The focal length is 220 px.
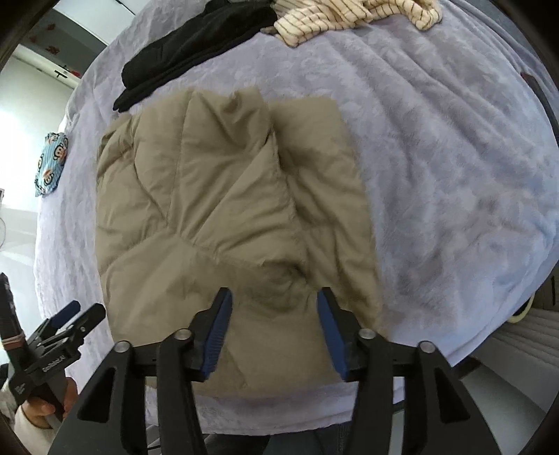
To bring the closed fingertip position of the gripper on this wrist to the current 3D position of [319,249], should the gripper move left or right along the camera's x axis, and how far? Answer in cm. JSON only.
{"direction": "right", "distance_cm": 3.8}

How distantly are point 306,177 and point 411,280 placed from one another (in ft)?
0.479

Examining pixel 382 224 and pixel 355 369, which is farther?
pixel 382 224

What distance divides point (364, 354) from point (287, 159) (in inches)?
7.29

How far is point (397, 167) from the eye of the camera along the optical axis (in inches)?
7.68

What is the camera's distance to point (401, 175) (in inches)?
7.61

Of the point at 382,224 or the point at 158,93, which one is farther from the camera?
the point at 158,93

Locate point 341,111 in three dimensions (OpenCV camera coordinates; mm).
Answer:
(81, -155, 219)

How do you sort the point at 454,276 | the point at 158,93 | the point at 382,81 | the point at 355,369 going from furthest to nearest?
1. the point at 158,93
2. the point at 382,81
3. the point at 454,276
4. the point at 355,369

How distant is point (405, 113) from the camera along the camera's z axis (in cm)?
19.3

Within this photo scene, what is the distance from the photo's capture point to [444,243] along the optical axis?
17.3 centimetres

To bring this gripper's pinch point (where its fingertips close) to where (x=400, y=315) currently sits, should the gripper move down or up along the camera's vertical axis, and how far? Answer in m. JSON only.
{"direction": "down", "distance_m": 0.041}

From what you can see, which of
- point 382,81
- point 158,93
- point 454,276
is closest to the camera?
point 454,276

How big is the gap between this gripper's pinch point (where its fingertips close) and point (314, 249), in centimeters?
7.1

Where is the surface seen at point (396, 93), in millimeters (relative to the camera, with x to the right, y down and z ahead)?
(159, -189, 199)

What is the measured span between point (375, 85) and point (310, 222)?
0.720 ft

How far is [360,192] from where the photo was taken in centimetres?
17.3

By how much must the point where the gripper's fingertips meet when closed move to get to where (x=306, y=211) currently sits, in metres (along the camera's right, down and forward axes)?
(0.027, -0.061, 0.065)

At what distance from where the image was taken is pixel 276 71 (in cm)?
25.2

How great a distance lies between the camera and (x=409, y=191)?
190 millimetres

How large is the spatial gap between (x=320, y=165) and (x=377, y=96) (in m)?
0.149

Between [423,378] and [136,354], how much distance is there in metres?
0.107

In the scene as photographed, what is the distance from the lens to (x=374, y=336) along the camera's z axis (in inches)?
2.80

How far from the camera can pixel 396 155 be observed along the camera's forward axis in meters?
0.196

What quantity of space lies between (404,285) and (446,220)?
3.45 inches

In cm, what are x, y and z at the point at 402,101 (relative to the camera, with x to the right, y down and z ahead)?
(16.3, -17.5, 19.5)

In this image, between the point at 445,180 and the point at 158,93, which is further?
the point at 158,93
